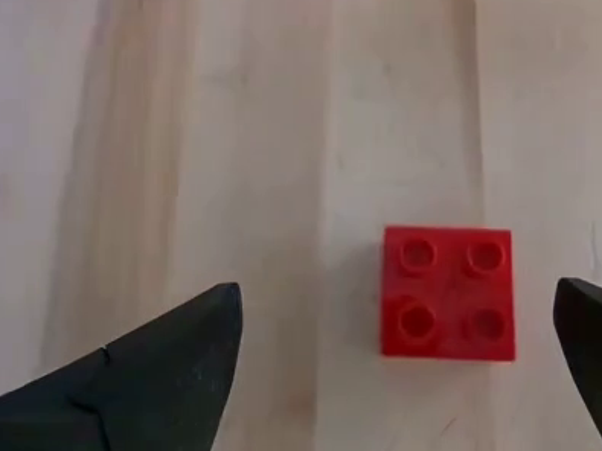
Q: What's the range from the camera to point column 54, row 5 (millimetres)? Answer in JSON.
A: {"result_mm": 177}
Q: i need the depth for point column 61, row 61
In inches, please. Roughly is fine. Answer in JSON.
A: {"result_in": 7}
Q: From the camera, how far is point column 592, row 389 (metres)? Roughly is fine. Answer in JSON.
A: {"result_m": 0.09}
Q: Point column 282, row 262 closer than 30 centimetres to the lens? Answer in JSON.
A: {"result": true}
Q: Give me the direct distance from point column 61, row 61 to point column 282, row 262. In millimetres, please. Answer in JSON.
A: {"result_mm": 100}
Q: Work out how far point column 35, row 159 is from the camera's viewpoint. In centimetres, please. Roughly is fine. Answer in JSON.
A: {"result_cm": 16}
